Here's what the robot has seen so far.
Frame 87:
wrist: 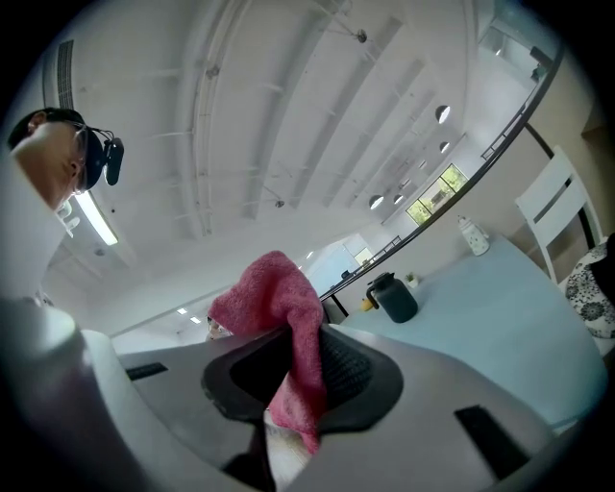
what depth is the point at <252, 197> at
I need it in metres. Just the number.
3.09
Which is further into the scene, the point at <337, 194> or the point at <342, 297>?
point at <337, 194>
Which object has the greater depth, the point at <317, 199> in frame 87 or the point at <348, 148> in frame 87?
point at <317, 199> in frame 87
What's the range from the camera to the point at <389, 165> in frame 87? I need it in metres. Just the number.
4.72
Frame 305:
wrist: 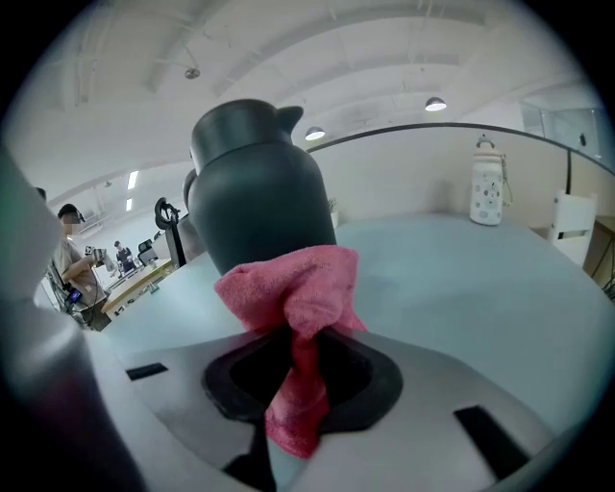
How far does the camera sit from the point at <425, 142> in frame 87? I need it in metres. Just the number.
3.68
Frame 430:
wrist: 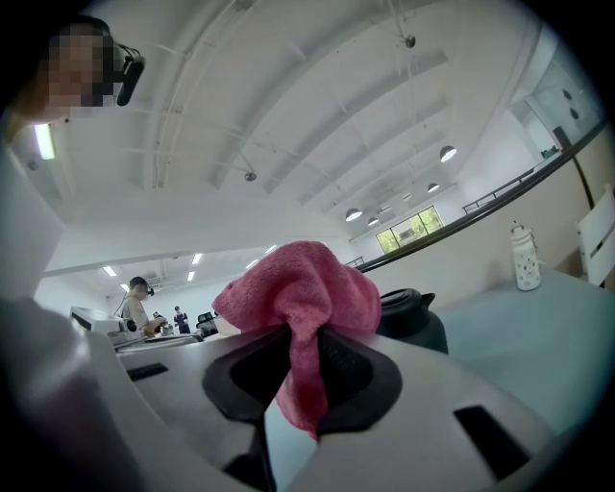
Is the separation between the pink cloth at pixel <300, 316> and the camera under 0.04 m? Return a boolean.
false
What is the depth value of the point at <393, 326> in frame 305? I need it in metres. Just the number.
0.12
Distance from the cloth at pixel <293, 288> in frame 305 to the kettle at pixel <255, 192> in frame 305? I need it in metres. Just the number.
0.07
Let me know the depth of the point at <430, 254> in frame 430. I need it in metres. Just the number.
0.41
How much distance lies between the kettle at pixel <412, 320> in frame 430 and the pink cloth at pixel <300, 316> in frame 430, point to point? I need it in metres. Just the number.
0.18
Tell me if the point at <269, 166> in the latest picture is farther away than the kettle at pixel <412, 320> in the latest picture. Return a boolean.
true
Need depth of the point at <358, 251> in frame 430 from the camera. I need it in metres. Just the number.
6.26
